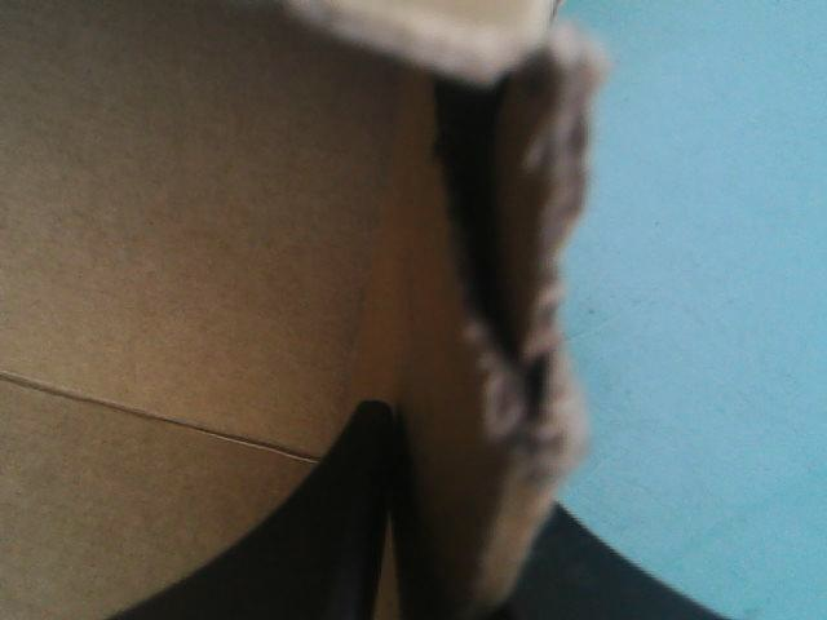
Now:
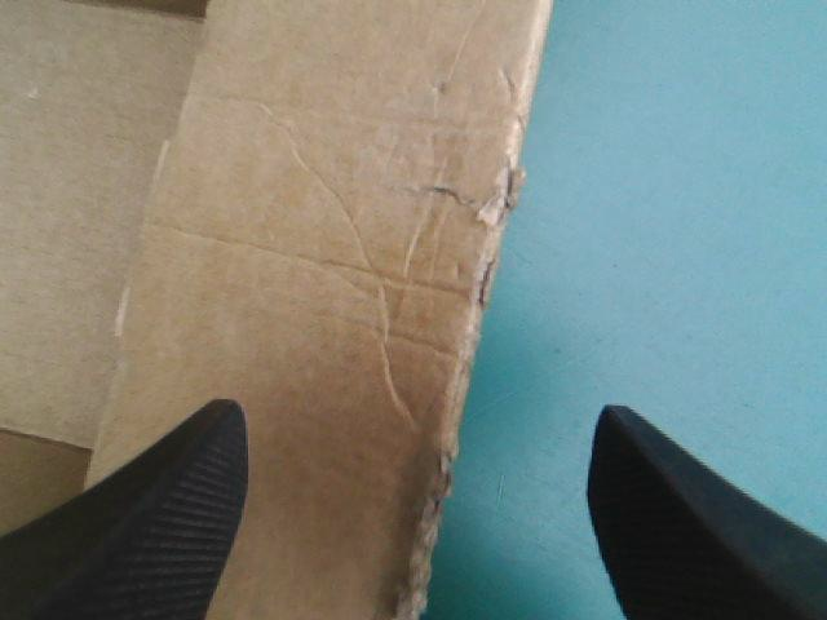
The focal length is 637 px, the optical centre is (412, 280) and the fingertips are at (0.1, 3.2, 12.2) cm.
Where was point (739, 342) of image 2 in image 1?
[782, 309]
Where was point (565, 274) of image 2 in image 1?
[604, 231]
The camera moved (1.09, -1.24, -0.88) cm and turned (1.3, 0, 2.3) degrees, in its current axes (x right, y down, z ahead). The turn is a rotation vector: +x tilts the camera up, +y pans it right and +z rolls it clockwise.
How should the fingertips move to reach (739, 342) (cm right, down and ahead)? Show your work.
Match in image 1: (782, 309)
Lens distortion: small
Corrected for the turn = (782, 309) rotated by (-1.3, 0, -2.3) degrees = (784, 309)
Shift in x = 784 - 739 = 45 px
Pixels from centre = 784 - 412 = 372 px
Depth = (focal length * move right - pixels from centre * move ahead) / shift = (637 * 1.09 - 372 * (-0.88)) / 45 = (694.33 - (-327.36)) / 45 = 1021.69 / 45 = 22.7 cm
Right of the camera ~ 11.5 cm
Down from the camera ~ 2.2 cm
Offset = (right, down, depth) - fingertips = (11.5, 2.2, 22.7) - (0.1, 3.2, 12.2) = (11.4, -1.0, 10.5) cm
Would the fingertips close on that exact spot? no
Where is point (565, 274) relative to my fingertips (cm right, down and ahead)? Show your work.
Match in image 1: (604, 231)
Lens distortion: small
Corrected for the turn = (604, 231) rotated by (-1.3, 0, -2.3) degrees = (602, 238)
Shift in x = 602 - 565 = 37 px
Pixels from centre = 602 - 412 = 190 px
Depth = (focal length * move right - pixels from centre * move ahead) / shift = (637 * 1.09 - 190 * (-0.88)) / 37 = (694.33 - (-167.2)) / 37 = 861.53 / 37 = 23.3 cm
Right of the camera = (x - centre x) * depth / focal length = (565 - 412) * 23.3 / 637 = 5.6 cm
Down from the camera = (y - centre y) * depth / focal length = (274 - 280) * 23.3 / 637 = -0.2 cm
Offset = (right, down, depth) - fingertips = (5.6, -0.2, 23.3) - (0.1, 3.2, 12.2) = (5.5, -3.4, 11.1) cm
Would the fingertips close on that exact spot? no
